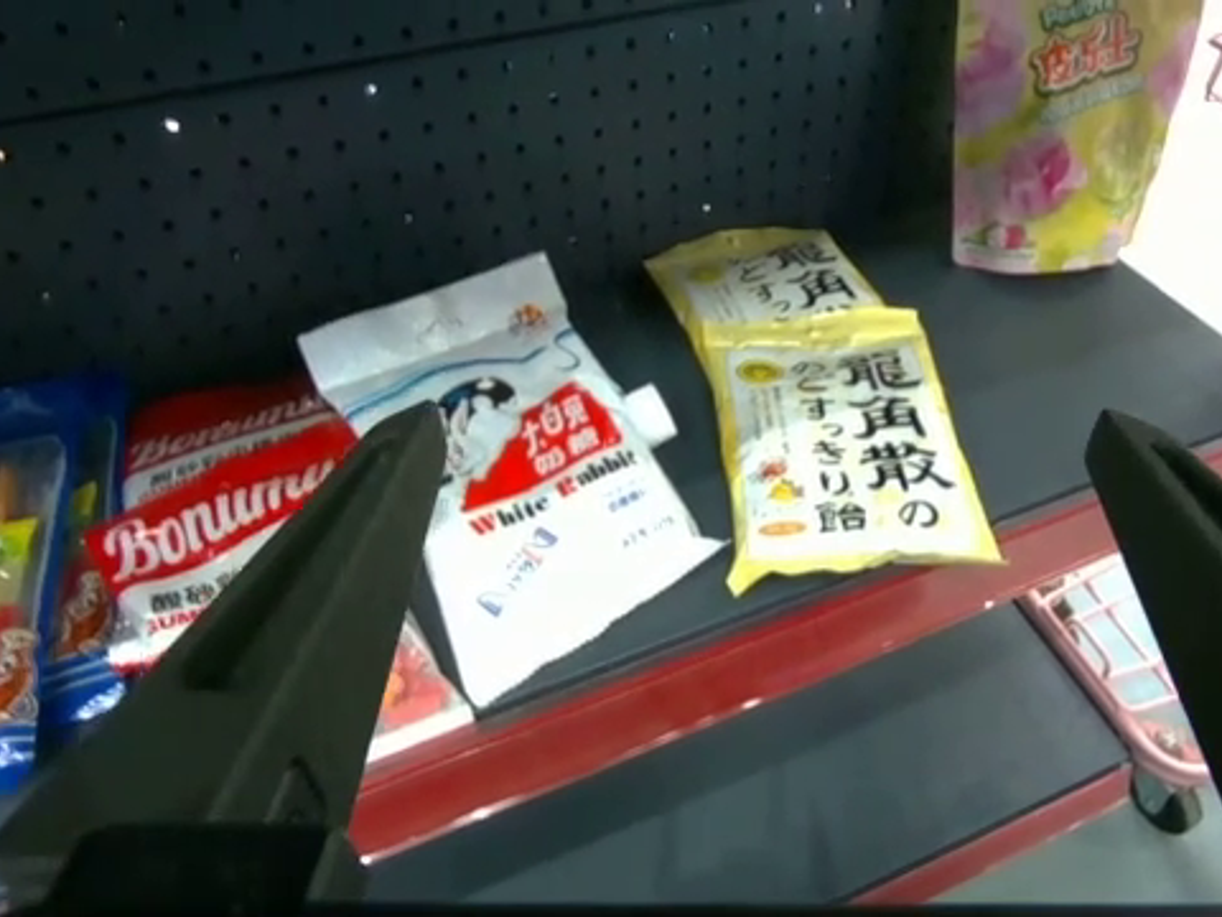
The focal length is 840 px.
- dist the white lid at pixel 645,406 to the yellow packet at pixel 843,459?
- 4.4 inches.
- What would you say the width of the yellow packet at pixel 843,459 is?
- 4.9 inches.
